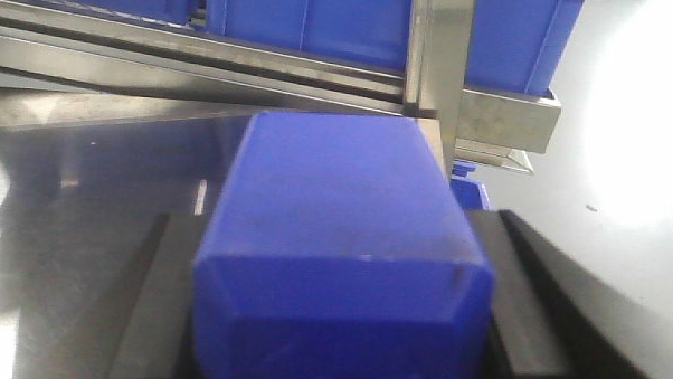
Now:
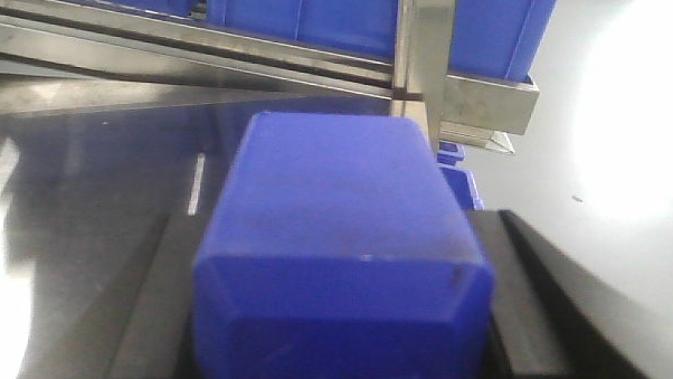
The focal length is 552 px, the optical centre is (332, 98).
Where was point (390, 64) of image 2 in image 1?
[401, 77]
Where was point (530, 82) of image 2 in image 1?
[551, 96]
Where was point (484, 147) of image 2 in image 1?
[501, 165]
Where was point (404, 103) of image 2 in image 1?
[416, 120]
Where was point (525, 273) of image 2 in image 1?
on the gripper
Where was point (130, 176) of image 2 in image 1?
[117, 204]
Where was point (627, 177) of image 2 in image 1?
[643, 186]
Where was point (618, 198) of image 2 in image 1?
[635, 208]
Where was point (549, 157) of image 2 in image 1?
[562, 164]
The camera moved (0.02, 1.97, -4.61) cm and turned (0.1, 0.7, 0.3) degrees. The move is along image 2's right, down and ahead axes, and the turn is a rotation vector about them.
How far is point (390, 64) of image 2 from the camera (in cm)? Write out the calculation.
In image 1: (401, 77)
Lens distortion: small
With the camera's turn undone = (401, 77) rotated by (-0.1, -0.7, -0.3) degrees = (394, 78)
Shift in y = 78 - 64 = 14 px
Pixels from centre = 78 - 98 = -20 px
Depth = (focal length * move down - pixels from centre * move ahead) / shift = (552 * 1.97 - (-20) * (-4.61)) / 14 = (1087.44 - 92.2) / 14 = 995.24 / 14 = 71.1 cm
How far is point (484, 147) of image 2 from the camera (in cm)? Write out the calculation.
In image 1: (501, 165)
Lens distortion: small
With the camera's turn undone = (501, 165) rotated by (-0.1, -0.7, -0.3) degrees = (494, 165)
Shift in y = 165 - 147 = 18 px
Pixels from centre = 165 - 98 = 67 px
Depth = (focal length * move down - pixels from centre * move ahead) / shift = (552 * 1.97 - 67 * (-4.61)) / 18 = (1087.44 - (-308.87)) / 18 = 1396.31 / 18 = 77.6 cm
